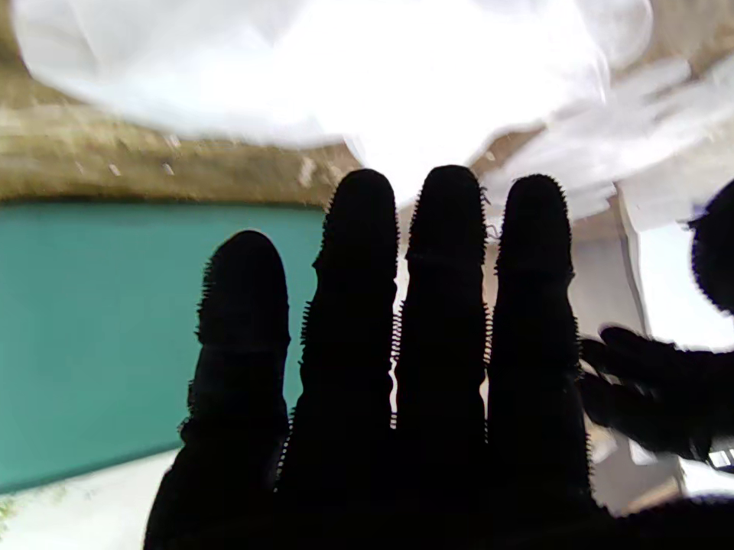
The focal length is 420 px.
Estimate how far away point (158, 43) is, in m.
0.129
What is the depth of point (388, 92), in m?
0.180
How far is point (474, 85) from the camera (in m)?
0.186
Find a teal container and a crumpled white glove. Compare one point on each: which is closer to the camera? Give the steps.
Teal container: at (108, 329), depth ~ 22.6 cm
Crumpled white glove: at (336, 68), depth ~ 15.7 cm
Comparison: 15.7 < 22.6
Closer: crumpled white glove
